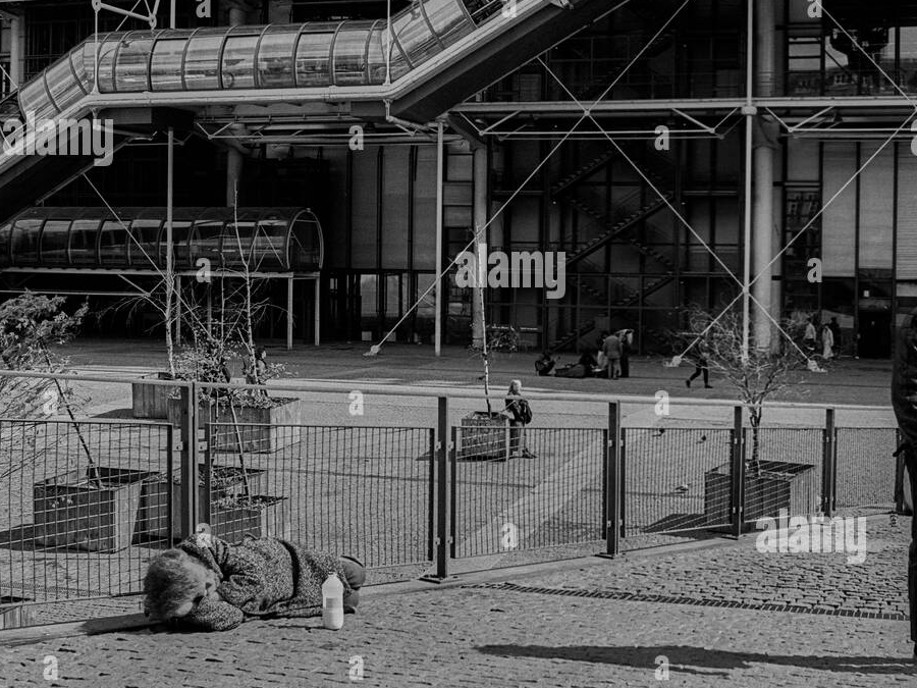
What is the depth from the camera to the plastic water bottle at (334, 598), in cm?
673.0
